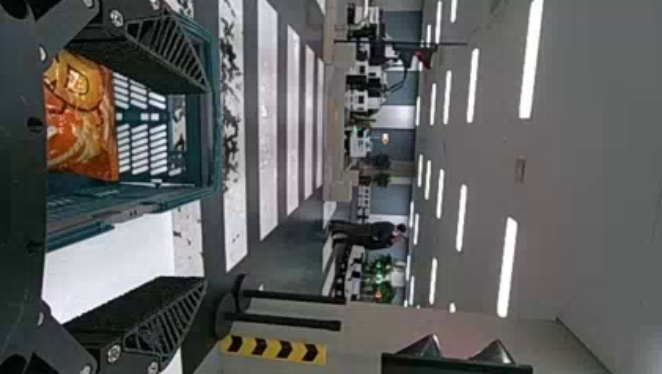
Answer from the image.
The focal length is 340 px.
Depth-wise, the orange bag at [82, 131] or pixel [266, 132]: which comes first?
Closer: the orange bag at [82, 131]
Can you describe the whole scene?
The view is turned sideways and shows a large indoor space with rows of bright ceiling lights and a striped floor. Black gripper fingers are at the edge, next to a teal basket with a shiny packet in it. A person in dark clothes stands in the background, near some greenery.
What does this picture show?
It shows a sideways view from a gripper of a basket holding a packet, in a big room with a striped floor.
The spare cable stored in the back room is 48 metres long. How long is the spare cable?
The spare cable is 48 metres long.
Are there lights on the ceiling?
Yes, there are rows of bright lights on the ceiling.
